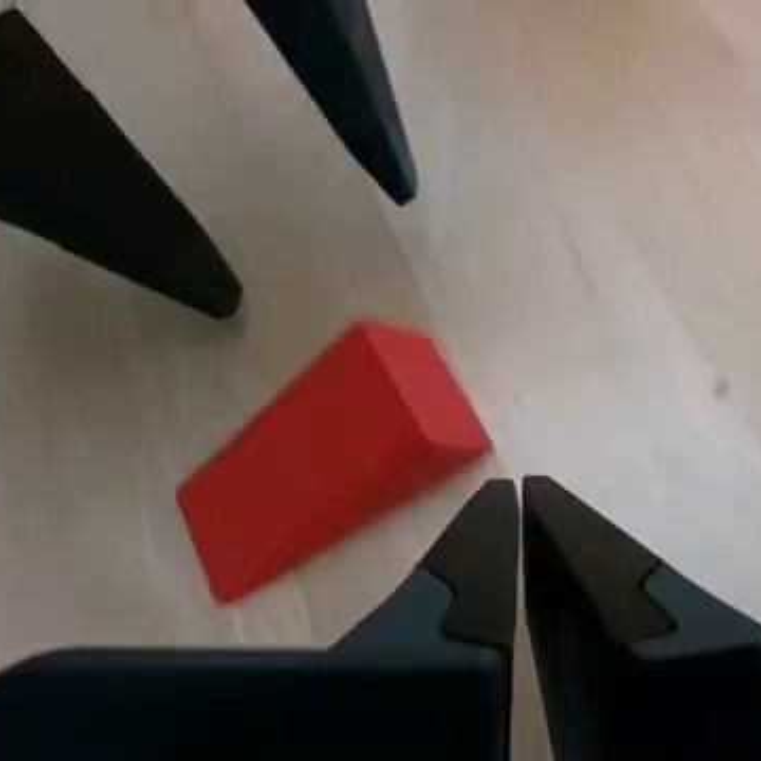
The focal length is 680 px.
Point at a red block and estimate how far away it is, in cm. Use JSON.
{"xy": [368, 430], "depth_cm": 12.7}
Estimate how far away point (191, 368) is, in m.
0.16
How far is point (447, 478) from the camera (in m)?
0.14
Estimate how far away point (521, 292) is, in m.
0.15
